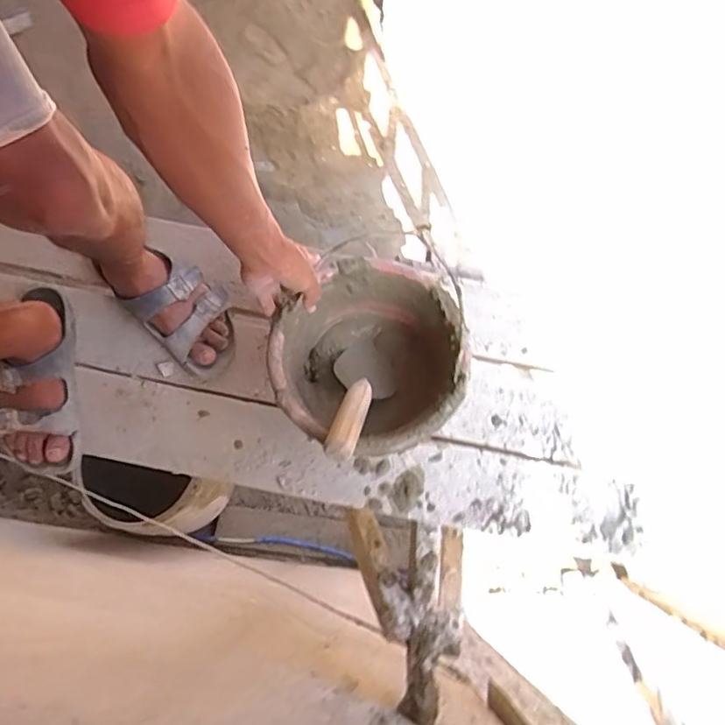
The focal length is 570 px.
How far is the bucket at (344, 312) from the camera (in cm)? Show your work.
Edge pixels: (266, 356), (471, 356)
Actual size ~ 27.5 cm
Size in pixels = 471 - 266 = 205 px
Distance = focal length * actual size / size in pixels = 570 * 27.5 / 205 = 76.5 cm
